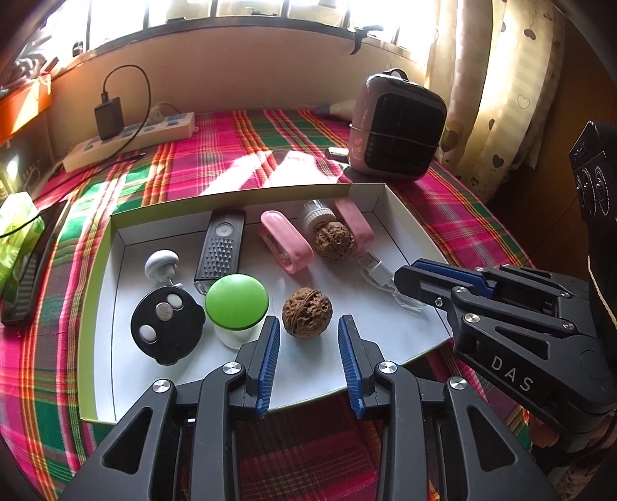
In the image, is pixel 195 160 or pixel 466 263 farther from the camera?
pixel 195 160

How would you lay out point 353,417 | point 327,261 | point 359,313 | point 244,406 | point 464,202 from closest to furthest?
point 244,406 < point 353,417 < point 359,313 < point 327,261 < point 464,202

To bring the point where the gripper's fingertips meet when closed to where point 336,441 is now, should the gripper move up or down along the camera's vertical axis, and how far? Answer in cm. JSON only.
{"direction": "down", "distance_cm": 6.4}

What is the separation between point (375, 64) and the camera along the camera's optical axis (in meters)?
0.400

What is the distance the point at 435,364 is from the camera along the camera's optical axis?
5.52 inches

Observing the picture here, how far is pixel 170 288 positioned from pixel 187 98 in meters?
0.436

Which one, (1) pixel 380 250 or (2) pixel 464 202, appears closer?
(1) pixel 380 250

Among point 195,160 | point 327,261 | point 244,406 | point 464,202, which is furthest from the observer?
point 464,202

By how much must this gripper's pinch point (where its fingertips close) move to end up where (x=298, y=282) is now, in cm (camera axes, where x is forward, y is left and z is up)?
(3.4, 0.7, 2.0)

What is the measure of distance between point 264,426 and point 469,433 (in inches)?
4.00

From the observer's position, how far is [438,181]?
1.084 ft

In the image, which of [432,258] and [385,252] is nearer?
[432,258]

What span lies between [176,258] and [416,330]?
17.4cm

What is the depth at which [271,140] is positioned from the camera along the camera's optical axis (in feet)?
1.027

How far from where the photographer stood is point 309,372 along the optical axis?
0.418ft

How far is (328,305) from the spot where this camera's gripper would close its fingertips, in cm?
1.5

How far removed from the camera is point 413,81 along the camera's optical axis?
450mm

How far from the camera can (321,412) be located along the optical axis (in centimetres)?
11.4

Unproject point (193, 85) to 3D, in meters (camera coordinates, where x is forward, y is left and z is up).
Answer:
(0.329, 0.226, 0.345)

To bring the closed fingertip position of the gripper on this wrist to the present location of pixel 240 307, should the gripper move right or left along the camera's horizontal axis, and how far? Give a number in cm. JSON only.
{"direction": "left", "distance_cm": 3.3}

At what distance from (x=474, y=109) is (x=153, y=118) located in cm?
57.9

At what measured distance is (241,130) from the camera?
33.3 centimetres

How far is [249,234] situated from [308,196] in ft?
0.186

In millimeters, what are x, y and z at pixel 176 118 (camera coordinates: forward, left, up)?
(290, 214, 232)

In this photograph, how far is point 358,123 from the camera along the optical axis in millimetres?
231

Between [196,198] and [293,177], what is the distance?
0.413 ft

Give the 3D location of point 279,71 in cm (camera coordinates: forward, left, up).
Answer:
(36.9, 6.0, 39.1)
